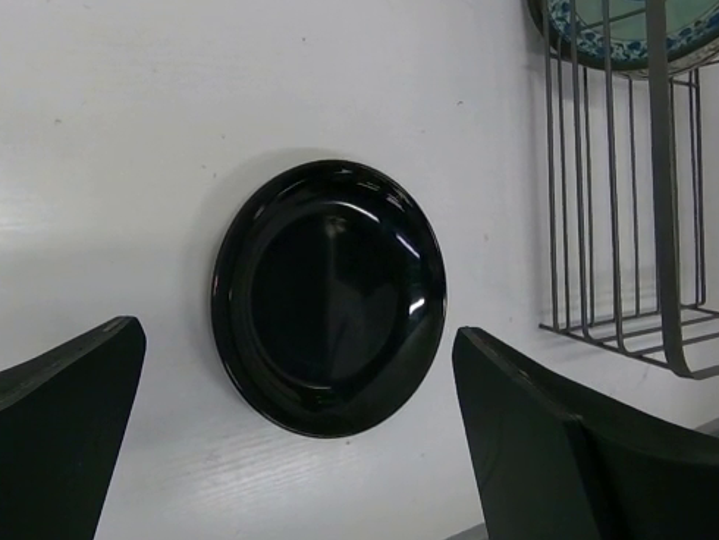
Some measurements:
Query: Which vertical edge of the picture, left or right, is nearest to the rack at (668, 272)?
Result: right
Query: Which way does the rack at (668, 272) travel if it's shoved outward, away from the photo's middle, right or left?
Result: right
